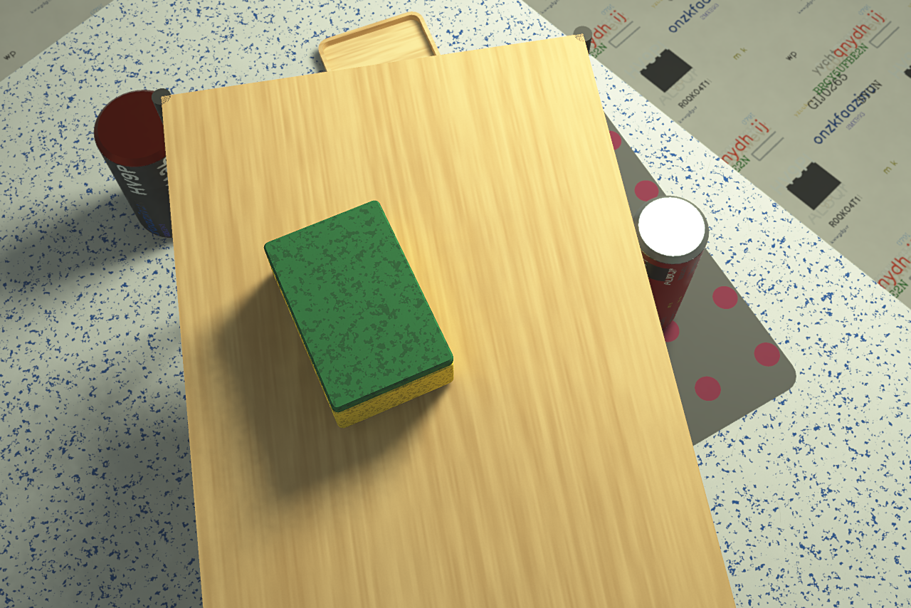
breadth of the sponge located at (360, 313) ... 6.4 centimetres
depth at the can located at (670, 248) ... 77.0 centimetres
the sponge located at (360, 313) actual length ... 10.3 centimetres
